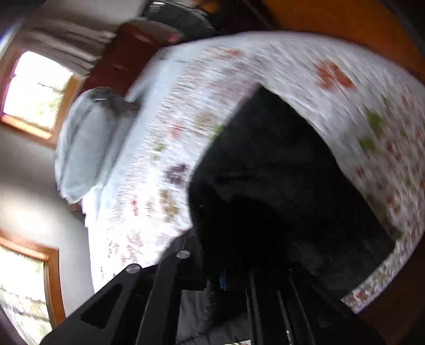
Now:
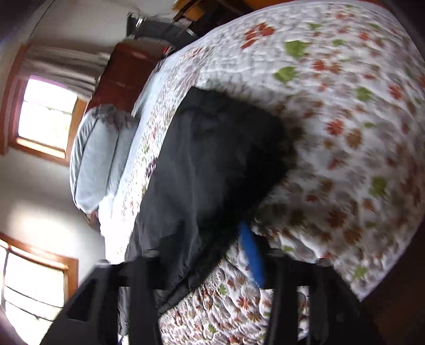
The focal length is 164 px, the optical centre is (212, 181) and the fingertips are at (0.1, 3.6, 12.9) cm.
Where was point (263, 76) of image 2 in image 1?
[350, 139]
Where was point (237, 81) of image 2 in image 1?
[322, 127]
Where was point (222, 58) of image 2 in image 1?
[291, 84]
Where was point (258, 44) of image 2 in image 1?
[336, 91]
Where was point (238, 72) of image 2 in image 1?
[321, 116]
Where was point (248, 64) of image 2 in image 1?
[331, 111]
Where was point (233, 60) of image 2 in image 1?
[309, 95]
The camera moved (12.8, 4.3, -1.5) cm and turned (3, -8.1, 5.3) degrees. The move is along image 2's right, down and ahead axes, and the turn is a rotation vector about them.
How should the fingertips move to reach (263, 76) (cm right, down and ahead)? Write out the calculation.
Same point in image 1: (350, 139)
Lens distortion: too large to triangulate
Depth ~ 13.9 cm
Right of the camera ~ 5.3 cm
Down from the camera ~ -10.9 cm
Offset = (right, down, depth) - fingertips = (5.3, -10.9, 13.9) - (0.1, 3.6, 12.9) = (5.2, -14.5, 1.0) cm
Between the fingers? no
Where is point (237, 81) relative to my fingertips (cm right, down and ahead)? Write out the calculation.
Same point in image 1: (322, 127)
Lens distortion: too large to triangulate
Depth ~ 17.2 cm
Right of the camera ~ 3.0 cm
Down from the camera ~ -12.3 cm
Offset = (right, down, depth) - fingertips = (3.0, -12.3, 17.2) - (0.1, 3.6, 12.9) = (2.9, -15.9, 4.3) cm
Between the fingers? no
